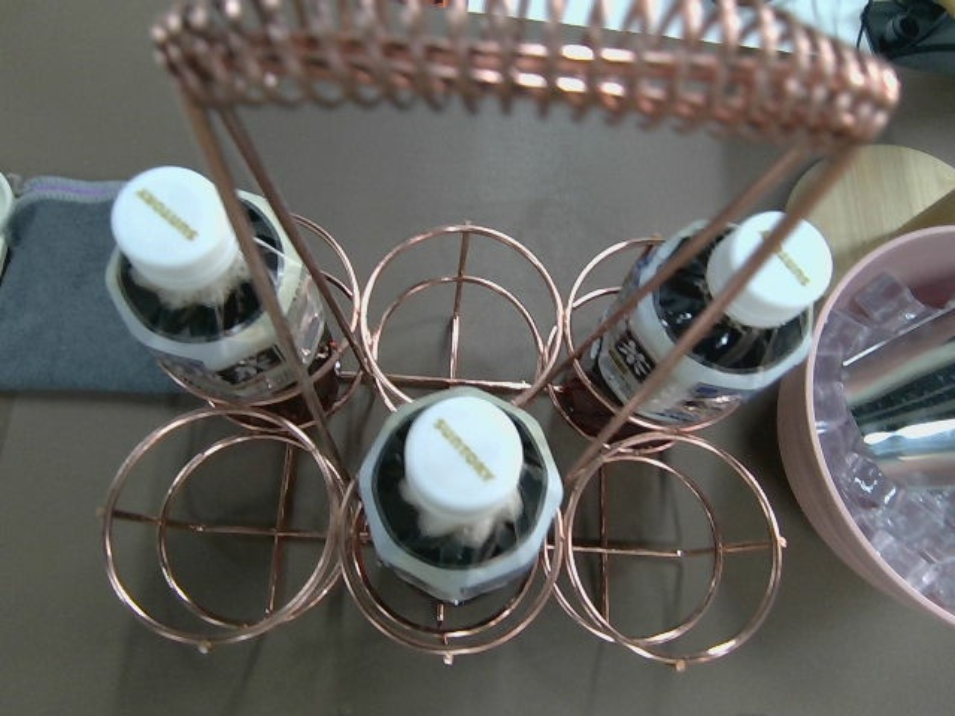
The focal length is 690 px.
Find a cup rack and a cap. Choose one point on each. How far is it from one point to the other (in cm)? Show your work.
Cup rack: pixel (767, 81), depth ≈ 10.3 cm
Cap: pixel (173, 234), depth ≈ 18.6 cm
Offset across the image ≈ 12.6 cm
Depth offset = 18.6 − 10.3 = 8.3 cm
Total distance = √(offset across the image² + depth offset²) = √(12.6² + 8.3²) = 15.1 cm
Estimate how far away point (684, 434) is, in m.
0.286
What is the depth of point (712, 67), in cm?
10.3
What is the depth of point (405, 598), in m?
0.365
